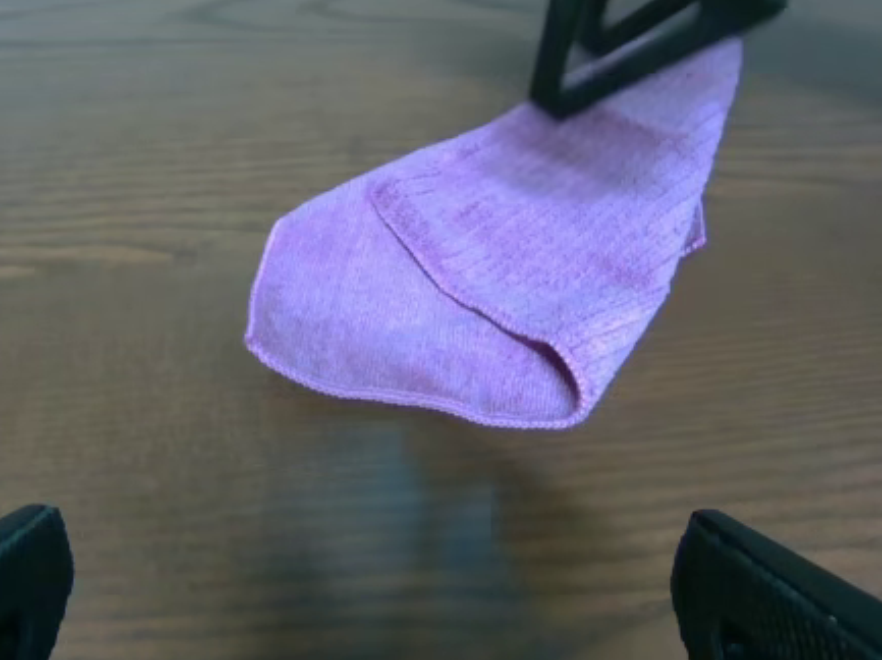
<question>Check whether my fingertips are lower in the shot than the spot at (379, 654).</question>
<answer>No</answer>
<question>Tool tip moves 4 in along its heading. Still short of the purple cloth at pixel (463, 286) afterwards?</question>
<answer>Yes</answer>
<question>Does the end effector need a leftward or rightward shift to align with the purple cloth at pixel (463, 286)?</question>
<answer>Right</answer>
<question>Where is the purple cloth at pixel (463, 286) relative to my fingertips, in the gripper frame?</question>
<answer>1.6 in right / 1.5 in down / 7.0 in forward</answer>
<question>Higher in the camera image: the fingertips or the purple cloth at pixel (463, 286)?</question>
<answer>The purple cloth at pixel (463, 286)</answer>
